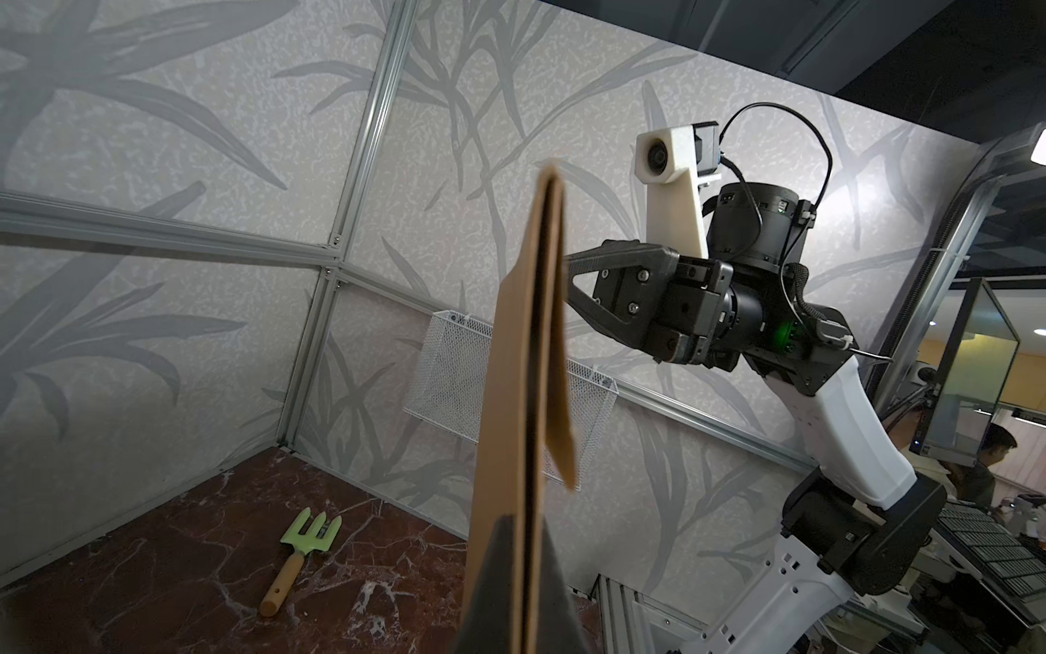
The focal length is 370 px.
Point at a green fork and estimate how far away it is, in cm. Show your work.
Position in the image: (306, 541)
Edges: (258, 609), (325, 514)
Apparent span = √((325 − 258)² + (609 − 514)²) = 116 px
Actual span ≈ 16.8 cm
Distance from the camera = focal length × actual span / apparent span = 370 × 16.8 / 116 = 53.6 cm
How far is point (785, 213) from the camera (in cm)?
27.7
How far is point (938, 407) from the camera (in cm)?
48.6
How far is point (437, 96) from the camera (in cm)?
72.9
